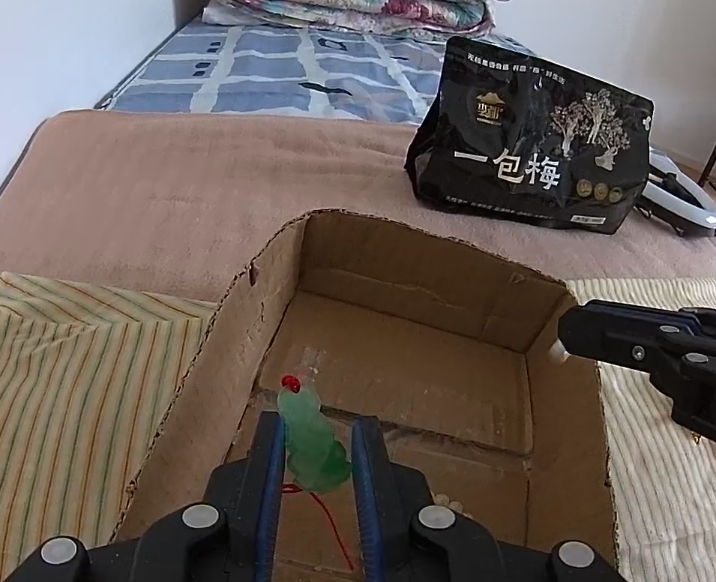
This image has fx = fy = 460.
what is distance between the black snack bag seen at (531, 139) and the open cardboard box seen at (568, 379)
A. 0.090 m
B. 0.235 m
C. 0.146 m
B.
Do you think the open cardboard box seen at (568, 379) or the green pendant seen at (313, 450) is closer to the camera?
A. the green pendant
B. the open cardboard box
A.
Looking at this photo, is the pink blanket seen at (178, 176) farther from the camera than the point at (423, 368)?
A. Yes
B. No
A.
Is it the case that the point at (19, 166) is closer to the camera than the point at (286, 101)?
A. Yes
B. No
A.
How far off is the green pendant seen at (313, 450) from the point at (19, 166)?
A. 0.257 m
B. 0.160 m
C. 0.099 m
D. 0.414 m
D.
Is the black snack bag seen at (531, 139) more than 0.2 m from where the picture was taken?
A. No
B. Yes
B.
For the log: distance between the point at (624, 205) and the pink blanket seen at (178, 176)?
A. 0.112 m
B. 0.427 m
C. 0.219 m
B.
